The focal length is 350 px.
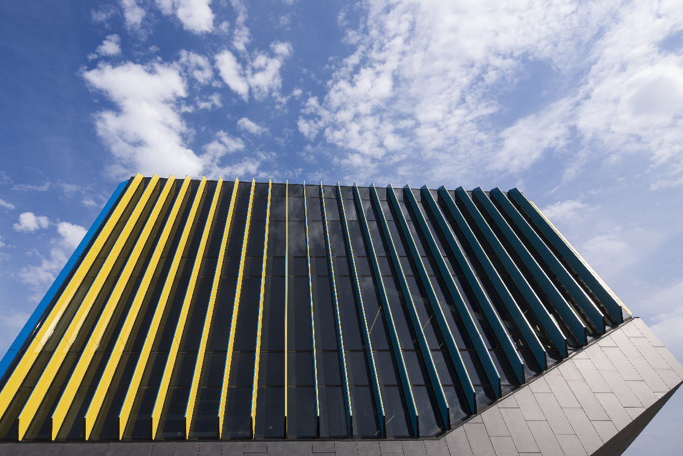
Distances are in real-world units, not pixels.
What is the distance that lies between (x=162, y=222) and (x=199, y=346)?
8988 mm

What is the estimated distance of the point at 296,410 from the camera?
12.2m

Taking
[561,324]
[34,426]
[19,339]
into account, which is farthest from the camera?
[561,324]

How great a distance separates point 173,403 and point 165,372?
3.91 ft

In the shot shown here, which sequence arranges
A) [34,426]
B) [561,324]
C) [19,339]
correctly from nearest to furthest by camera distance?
[34,426], [19,339], [561,324]

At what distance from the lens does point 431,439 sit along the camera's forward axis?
38.2 ft

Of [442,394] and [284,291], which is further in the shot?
[284,291]

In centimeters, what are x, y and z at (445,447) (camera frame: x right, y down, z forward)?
(342, 724, 1148)

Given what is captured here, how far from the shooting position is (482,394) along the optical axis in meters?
13.2

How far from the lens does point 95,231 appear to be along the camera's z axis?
720 inches

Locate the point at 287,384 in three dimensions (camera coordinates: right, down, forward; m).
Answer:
(-2.00, 5.82, 12.95)

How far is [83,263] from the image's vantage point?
53.6ft

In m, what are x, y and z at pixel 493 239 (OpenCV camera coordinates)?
(8.94, 0.72, 20.69)

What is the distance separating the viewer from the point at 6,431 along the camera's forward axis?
1104cm

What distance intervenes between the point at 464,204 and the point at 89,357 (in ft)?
72.4

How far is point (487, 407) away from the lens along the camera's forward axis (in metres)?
12.7

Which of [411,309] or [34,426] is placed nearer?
[34,426]

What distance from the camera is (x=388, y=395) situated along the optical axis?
13.0 metres

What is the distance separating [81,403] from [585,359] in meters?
19.4

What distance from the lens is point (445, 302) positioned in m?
17.1

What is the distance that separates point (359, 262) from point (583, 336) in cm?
1068

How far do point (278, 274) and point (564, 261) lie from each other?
15.9 meters

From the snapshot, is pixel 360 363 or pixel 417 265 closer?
pixel 360 363
